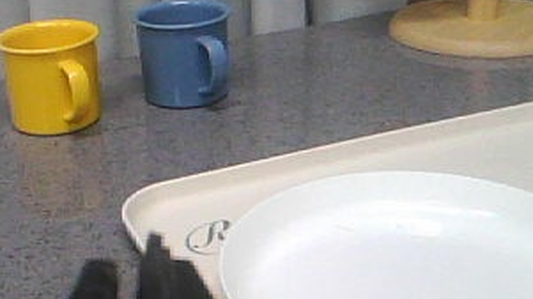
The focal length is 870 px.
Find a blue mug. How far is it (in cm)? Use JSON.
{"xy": [183, 34], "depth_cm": 63.7}
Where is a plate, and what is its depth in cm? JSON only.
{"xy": [418, 294], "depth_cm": 40.7}
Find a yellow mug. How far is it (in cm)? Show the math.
Location: (48, 55)
Endpoints: (5, 78), (99, 75)
Apparent size = √((99 − 5)² + (78 − 75)²) = 94 px
Real size ≈ 6.9 cm
Distance from the camera = focal length × real size / apparent size = 870 × 6.9 / 94 = 63.9 cm
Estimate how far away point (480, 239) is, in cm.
44.3
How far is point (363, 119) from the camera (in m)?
0.614
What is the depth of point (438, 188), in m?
0.473
